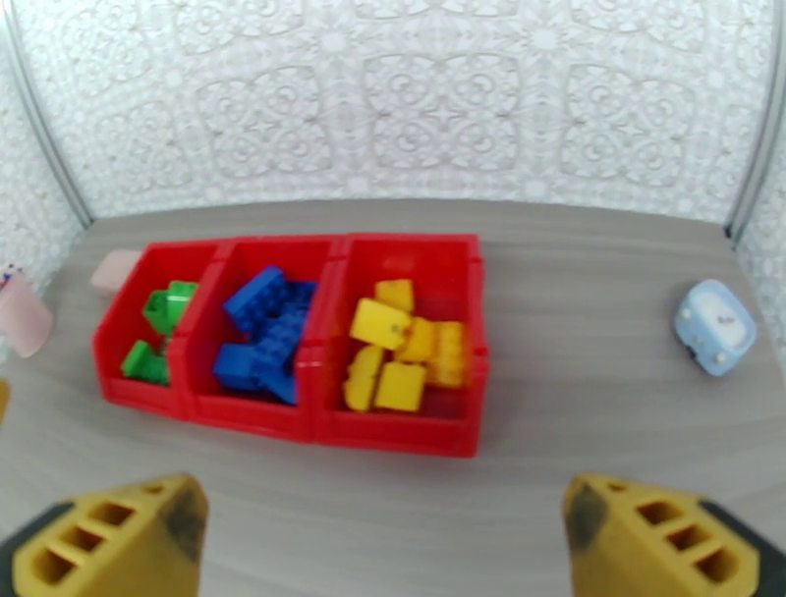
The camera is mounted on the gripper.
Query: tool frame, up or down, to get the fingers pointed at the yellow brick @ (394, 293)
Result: Down
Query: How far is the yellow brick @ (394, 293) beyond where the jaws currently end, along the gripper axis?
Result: 28.0 cm
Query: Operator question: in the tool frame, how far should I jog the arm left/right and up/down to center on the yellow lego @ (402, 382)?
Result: 0.7 cm right, 11.4 cm down
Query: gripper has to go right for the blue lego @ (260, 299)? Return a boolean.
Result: False
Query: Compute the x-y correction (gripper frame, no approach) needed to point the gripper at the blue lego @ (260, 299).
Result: 12.1 cm left, 8.4 cm down
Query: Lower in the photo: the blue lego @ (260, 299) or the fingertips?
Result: The fingertips
